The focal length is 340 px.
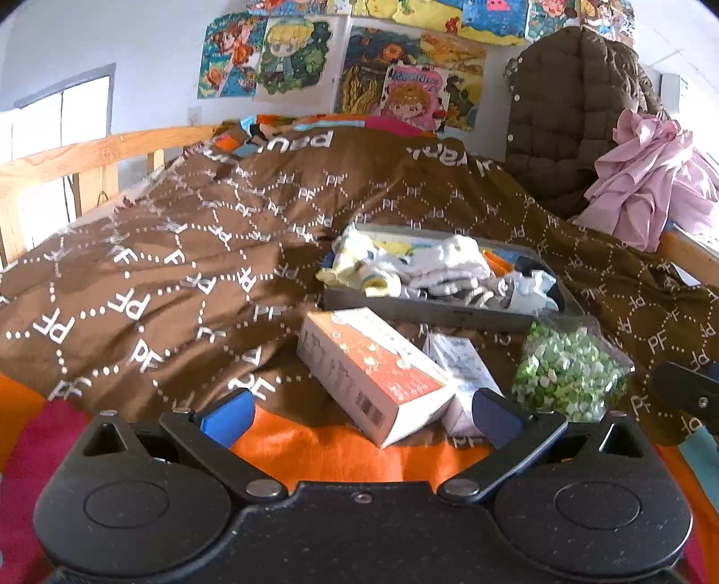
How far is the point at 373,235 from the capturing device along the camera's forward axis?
0.62 metres

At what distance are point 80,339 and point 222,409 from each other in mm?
205

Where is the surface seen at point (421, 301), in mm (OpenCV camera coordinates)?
(72, 10, 386)

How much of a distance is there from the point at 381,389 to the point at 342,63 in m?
1.22

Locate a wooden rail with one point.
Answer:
[89,152]

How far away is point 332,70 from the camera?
1.05 metres

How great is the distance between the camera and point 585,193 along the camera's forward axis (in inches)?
26.41

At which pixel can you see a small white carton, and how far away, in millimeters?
(463,364), 310 millimeters

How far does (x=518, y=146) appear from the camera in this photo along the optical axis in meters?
0.88

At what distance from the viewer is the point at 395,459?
9.03 inches

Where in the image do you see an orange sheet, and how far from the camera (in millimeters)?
[314, 445], 216 millimeters

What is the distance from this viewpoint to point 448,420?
0.884 ft

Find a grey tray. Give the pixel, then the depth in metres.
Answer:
(431, 310), 0.391 metres

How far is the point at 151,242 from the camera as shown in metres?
0.32

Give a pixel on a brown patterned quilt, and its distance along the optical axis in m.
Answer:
[188,269], 0.318 m

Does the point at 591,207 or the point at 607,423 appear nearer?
the point at 607,423

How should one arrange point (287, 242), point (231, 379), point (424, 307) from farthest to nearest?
point (287, 242)
point (424, 307)
point (231, 379)

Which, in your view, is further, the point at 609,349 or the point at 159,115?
the point at 159,115

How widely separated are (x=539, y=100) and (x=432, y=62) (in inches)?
18.23

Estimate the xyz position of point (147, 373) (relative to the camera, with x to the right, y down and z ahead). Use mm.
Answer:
(-172, 63, 226)

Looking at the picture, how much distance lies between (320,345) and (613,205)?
647mm

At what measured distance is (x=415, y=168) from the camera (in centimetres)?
73.0

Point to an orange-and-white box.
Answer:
(372, 378)
